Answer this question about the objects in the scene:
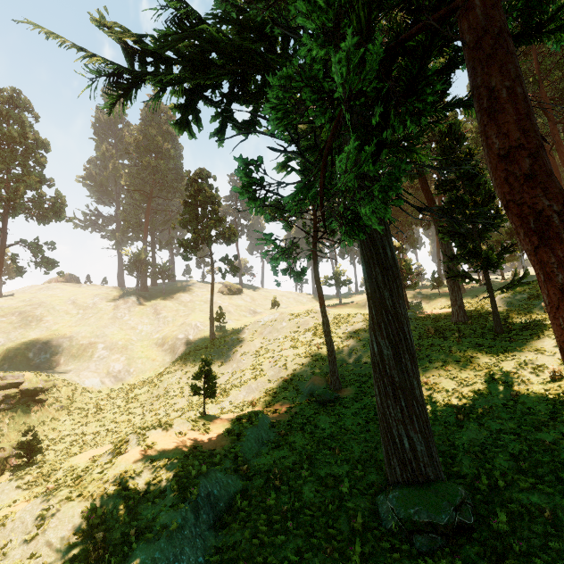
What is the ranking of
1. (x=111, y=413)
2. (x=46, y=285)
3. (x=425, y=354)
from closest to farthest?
1. (x=425, y=354)
2. (x=111, y=413)
3. (x=46, y=285)

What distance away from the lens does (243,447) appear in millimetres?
14279

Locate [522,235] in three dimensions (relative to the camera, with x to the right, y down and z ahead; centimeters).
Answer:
(287, -55, 342)

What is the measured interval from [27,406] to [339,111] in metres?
35.4

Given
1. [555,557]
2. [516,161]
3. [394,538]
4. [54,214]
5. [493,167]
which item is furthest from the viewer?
[54,214]

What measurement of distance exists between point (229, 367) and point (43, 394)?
1808cm

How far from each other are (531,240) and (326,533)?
1101 cm

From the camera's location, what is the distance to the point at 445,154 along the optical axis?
74.8 ft

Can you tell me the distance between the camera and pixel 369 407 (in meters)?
17.0

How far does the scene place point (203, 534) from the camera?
391 inches

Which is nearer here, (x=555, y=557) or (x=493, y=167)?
(x=493, y=167)

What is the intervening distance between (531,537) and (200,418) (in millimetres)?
15271

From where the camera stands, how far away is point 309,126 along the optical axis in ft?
73.7

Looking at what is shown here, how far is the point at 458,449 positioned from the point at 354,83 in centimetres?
1455

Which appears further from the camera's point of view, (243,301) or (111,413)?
(243,301)

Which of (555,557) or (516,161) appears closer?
(516,161)

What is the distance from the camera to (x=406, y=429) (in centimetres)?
1019

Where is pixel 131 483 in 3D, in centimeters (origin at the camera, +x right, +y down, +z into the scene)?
(-636, 853, 1203)

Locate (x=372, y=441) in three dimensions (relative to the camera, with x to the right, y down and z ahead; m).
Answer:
(4.55, 8.02, 14.32)

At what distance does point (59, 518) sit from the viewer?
1030cm

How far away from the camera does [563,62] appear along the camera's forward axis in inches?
934

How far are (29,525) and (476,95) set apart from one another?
17.6 m

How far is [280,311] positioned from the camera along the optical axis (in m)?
40.9
